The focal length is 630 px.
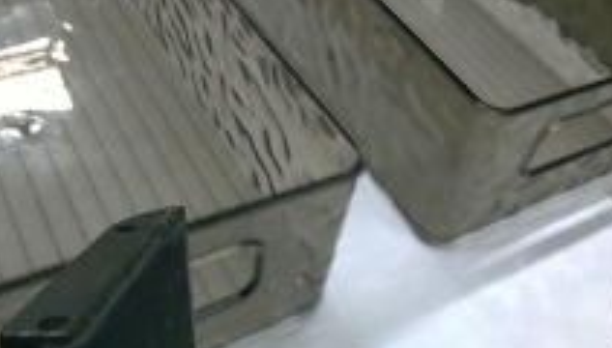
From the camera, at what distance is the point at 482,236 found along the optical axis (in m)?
0.268

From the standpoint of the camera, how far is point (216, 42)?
25.8 centimetres

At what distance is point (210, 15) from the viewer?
254 mm

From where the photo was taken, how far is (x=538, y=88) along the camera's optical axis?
34.7cm

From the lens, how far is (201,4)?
259 mm

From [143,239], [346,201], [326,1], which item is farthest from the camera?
[326,1]

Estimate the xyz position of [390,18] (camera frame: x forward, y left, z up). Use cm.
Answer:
(23.7, -3.2, 5.8)

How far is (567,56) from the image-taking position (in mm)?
351

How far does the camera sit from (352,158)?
0.187m

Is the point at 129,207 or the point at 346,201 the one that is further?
the point at 129,207

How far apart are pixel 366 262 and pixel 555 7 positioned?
201 millimetres

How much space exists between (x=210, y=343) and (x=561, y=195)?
0.181m

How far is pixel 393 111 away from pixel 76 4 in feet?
0.613

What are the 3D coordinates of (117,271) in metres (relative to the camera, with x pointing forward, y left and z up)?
(0.080, 0.023, -0.012)

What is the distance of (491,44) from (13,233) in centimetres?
27.3

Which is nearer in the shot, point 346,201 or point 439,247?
point 346,201

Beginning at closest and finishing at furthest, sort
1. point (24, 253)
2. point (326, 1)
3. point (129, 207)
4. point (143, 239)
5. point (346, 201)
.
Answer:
point (143, 239) → point (346, 201) → point (24, 253) → point (129, 207) → point (326, 1)

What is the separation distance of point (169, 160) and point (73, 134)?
1.66 inches

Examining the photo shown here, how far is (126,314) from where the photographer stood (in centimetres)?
7.6

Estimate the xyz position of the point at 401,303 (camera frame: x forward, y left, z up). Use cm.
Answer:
(24.0, -3.7, -5.0)

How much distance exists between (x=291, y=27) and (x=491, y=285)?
0.156 metres

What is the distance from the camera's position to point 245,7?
0.229m
